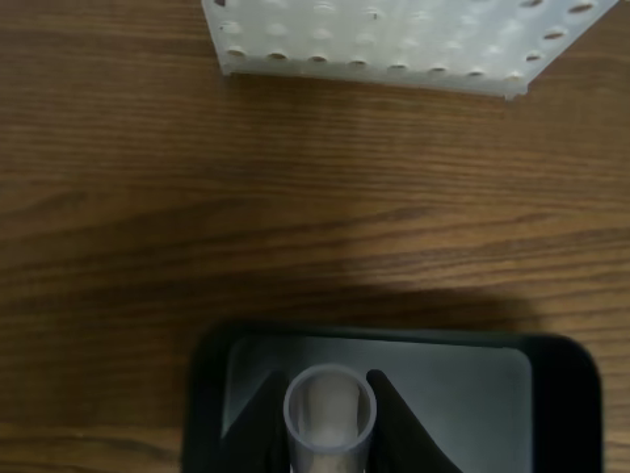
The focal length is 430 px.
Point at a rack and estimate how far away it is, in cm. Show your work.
Pixel: (373, 38)
Opposite edges: (215, 49), (565, 49)
Span in pixels = 565 − 215 = 350 px
Actual span ≈ 18.2 cm
Depth = focal length × actual span ÷ span in pixels = 430 × 18.2 ÷ 350 = 22.4 cm
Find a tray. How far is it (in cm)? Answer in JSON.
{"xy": [566, 393], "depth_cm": 20.8}
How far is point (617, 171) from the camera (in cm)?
26.4
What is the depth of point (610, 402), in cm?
23.9
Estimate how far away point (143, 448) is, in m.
0.21
